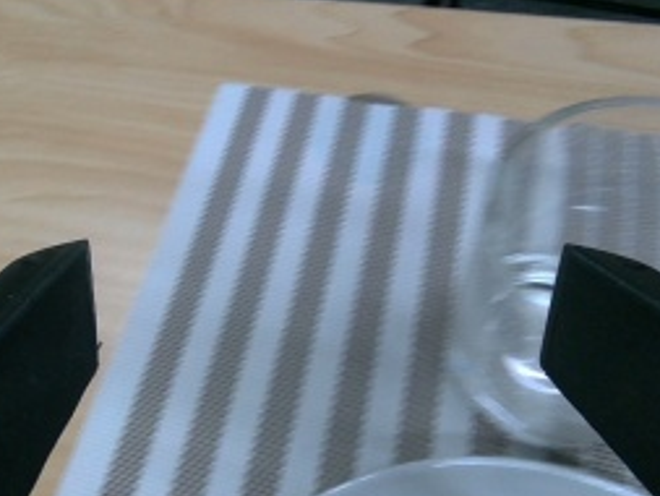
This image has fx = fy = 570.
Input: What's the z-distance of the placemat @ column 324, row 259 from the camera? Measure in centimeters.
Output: around 22.0 centimeters
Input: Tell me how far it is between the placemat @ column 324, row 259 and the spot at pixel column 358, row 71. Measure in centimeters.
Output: around 9.9 centimeters
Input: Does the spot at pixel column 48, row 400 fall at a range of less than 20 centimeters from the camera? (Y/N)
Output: Y
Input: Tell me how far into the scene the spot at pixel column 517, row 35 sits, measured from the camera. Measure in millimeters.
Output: around 276 millimeters
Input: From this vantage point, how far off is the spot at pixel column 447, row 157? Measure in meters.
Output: around 0.243 meters
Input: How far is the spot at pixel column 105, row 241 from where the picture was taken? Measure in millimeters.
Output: around 225 millimeters
